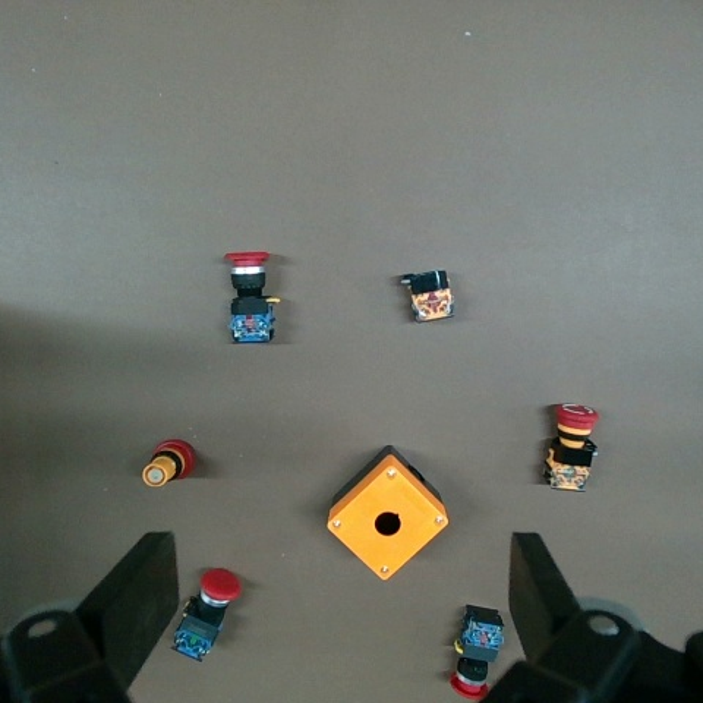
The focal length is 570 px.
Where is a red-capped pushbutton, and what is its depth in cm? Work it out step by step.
Position in the image: (218, 582)
Endpoints: (201, 587), (240, 587)
Size in the image = 240 - 201 = 39 px
Real size: about 3.6 cm
Distance from the camera = focal length * real size / size in the image = 570 * 3.6 / 39 = 52.6 cm
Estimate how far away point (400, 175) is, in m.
0.499
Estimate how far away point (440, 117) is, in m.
0.493
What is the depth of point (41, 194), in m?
0.494
